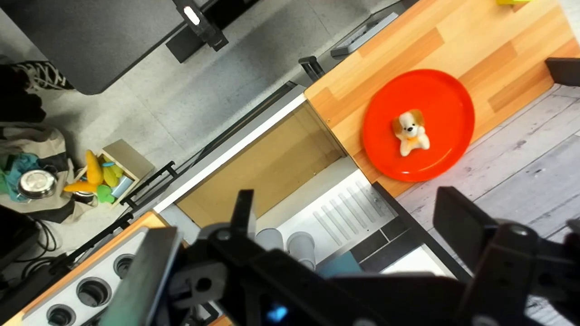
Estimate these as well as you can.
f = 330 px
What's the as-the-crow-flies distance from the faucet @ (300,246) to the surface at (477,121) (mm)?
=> 361
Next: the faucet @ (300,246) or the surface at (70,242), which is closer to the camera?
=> faucet @ (300,246)
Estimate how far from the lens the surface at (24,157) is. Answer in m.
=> 0.993
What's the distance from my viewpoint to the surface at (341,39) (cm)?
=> 100.2
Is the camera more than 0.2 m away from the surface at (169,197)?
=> Yes.
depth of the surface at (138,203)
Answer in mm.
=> 962
